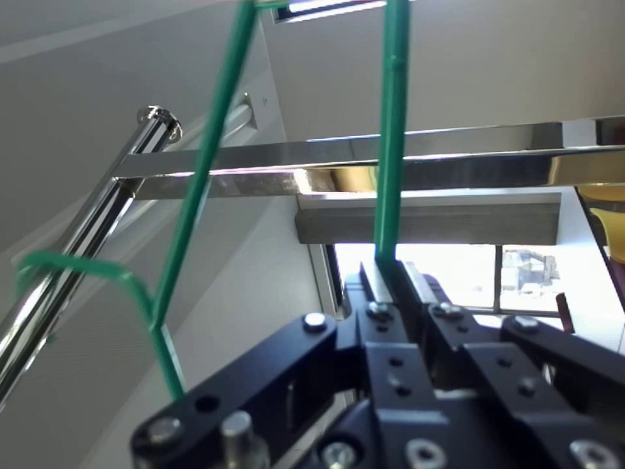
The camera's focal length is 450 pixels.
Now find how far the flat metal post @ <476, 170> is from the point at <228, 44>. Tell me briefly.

Straight line: 2.12 m.

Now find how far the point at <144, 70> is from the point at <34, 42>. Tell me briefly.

Straight line: 0.43 m.

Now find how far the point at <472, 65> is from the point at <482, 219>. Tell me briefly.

Straight line: 1.19 m.

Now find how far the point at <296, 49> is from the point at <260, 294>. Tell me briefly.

Straight line: 1.85 m.

